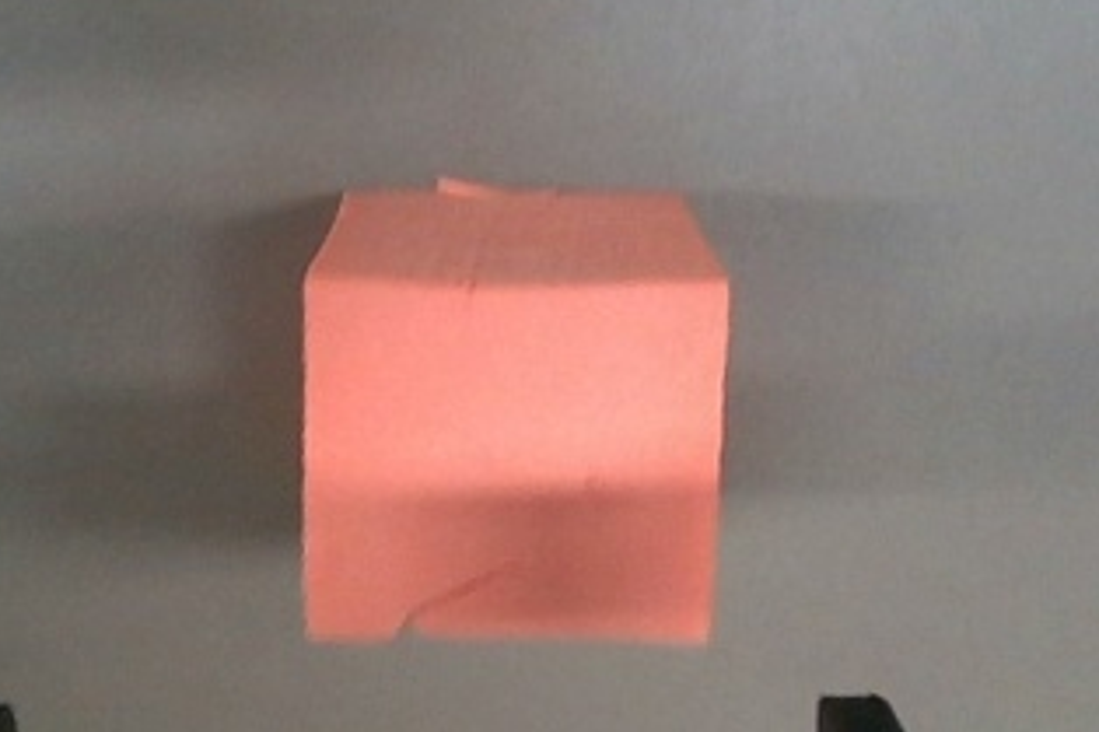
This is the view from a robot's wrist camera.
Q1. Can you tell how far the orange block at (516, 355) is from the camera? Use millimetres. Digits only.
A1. 193

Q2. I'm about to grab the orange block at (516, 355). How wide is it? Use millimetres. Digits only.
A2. 60

